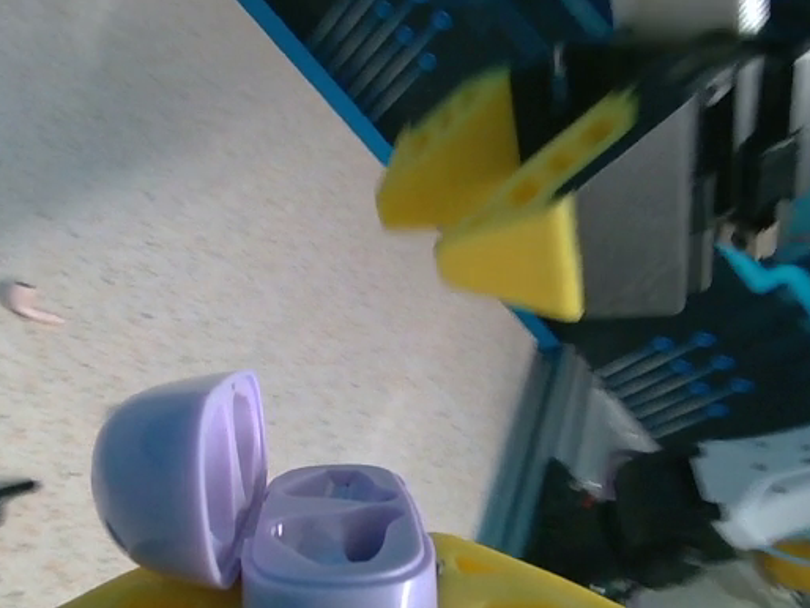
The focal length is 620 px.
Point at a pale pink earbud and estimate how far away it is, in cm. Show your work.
Location: (18, 295)
Edge pixels: (7, 283), (47, 324)
Span in the image = sqrt((47 - 7)^2 + (324 - 283)^2) = 57 px
Physical span: about 2.9 cm
Depth = focal length * physical span / span in the image = 620 * 2.9 / 57 = 31.5 cm
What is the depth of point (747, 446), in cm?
42.4
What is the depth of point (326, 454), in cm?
42.6
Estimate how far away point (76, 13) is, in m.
0.48
